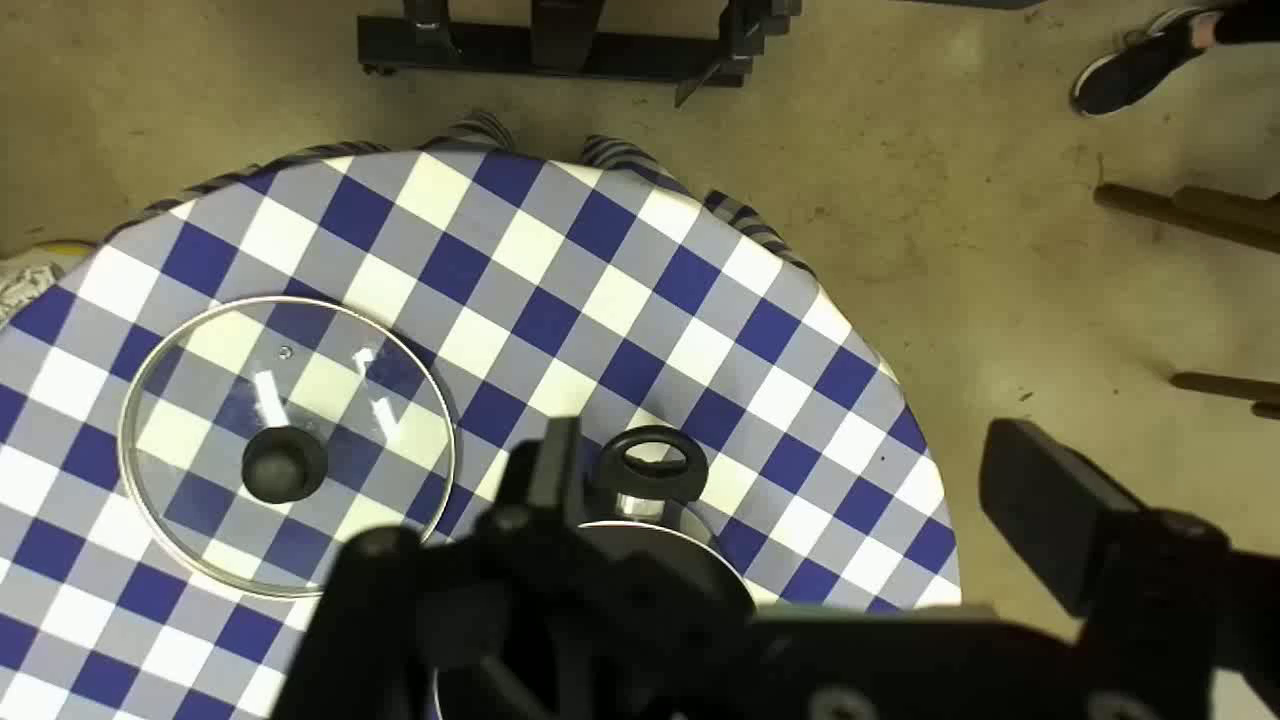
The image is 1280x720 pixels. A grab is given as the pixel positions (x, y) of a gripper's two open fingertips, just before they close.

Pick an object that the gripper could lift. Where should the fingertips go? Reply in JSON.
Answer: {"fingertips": [[240, 460], [341, 456]]}

